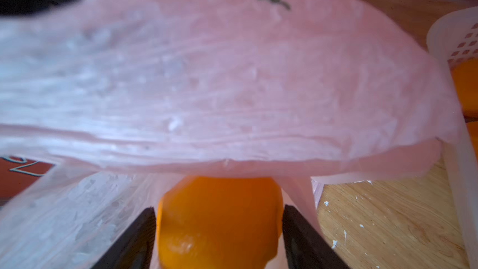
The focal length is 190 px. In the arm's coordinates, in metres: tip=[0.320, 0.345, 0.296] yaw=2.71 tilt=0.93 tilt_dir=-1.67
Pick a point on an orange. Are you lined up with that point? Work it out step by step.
Orange: pixel (219, 234)
Going straight down, the gripper lands at: (221, 217)
Error right in the image ≈ 0.004 m
Error up in the image ≈ -0.005 m
Image right, in the arm's axes = (cos(yaw), sin(yaw)) = (cos(2.71), sin(2.71)) = (-0.908, 0.418)
Image up, in the arm's axes = (-sin(yaw), cos(yaw)) = (-0.418, -0.908)
Move = error right · image right + error up · image up = 0.004 · (-0.908, 0.418) + (-0.005) · (-0.418, -0.908) = (-0.002, 0.006) m
Goal = tip + move = (0.320, 0.345) + (-0.002, 0.006) = (0.318, 0.351) m
Distance to move = √((-0.002)² + 0.006²) = 0.006 m
Lined up (within 0.02 m)? 0.006 < 0.02, so yes
